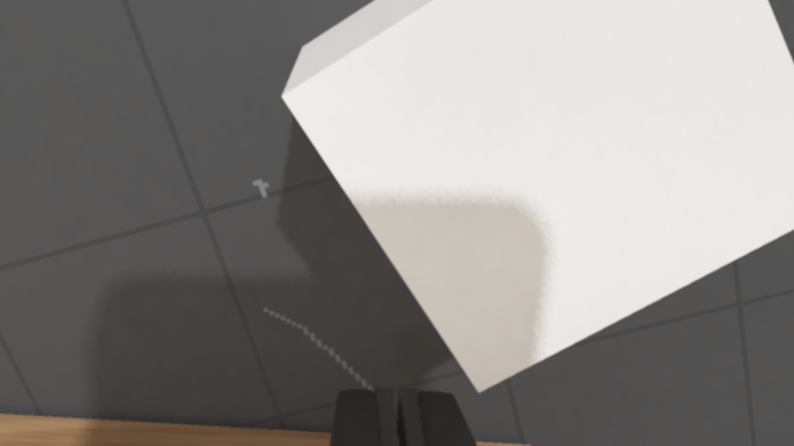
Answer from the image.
(1) Please estimate how far the point at column 745, row 329 lies ahead of the gripper tips along its pointing axis.
Solution: 1.9 cm
(2) Does the end effector have to travel left to line up with the block near column 566, row 120?
Solution: no
(3) What move in the plane perpendicular to the gripper's axis makes the tool tip face the point at column 266, row 40 head-on?
Solution: left: 1.9 cm, up: 5.0 cm
(4) Estimate the distance from the camera to the block near column 566, row 120.
Solution: 5.6 cm
